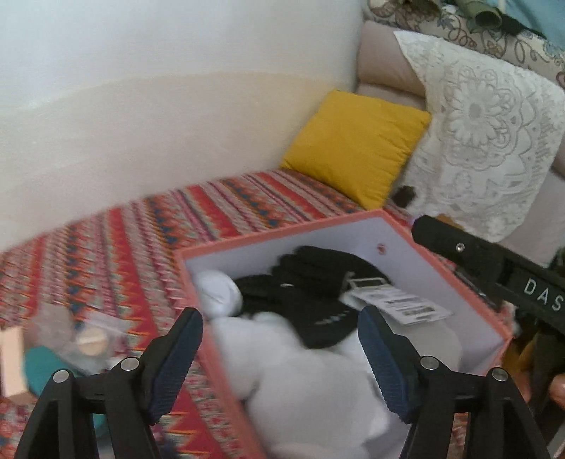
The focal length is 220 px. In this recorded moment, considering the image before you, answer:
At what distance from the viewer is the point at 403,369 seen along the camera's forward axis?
55 millimetres

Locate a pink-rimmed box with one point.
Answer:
[282, 235]

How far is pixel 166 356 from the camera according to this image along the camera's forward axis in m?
0.061

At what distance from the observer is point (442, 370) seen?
0.050 m

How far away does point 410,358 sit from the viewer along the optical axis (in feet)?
0.195

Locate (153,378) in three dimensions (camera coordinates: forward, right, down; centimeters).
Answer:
(5.0, -4.2, 4.6)

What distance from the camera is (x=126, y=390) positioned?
4.1 centimetres

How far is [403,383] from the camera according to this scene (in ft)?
0.167

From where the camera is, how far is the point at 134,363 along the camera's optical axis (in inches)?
2.11

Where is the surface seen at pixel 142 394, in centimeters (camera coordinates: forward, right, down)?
(4.4, -4.4, 4.9)

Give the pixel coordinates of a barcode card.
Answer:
[406,304]

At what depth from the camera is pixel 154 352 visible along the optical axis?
0.202 feet

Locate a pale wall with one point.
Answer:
[141,106]

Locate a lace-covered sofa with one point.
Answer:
[487,141]

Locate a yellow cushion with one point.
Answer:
(356, 145)
